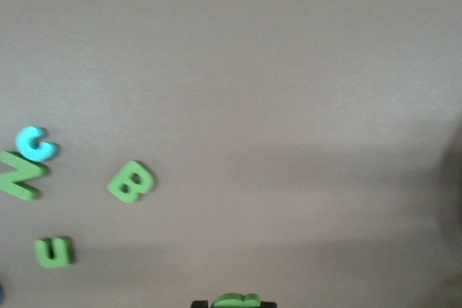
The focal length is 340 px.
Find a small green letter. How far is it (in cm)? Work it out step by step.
Pixel: (133, 181)
Edges: (117, 198), (147, 168)
Size in pixels = sqrt((147 - 117)**2 + (198 - 168)**2) = 42 px
Real size ~ 3.3 cm
Distance = focal length * real size / size in pixels = 340 * 3.3 / 42 = 26.7 cm
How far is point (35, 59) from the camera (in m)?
0.249
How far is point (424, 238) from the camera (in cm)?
29.9
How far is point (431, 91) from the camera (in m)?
0.275
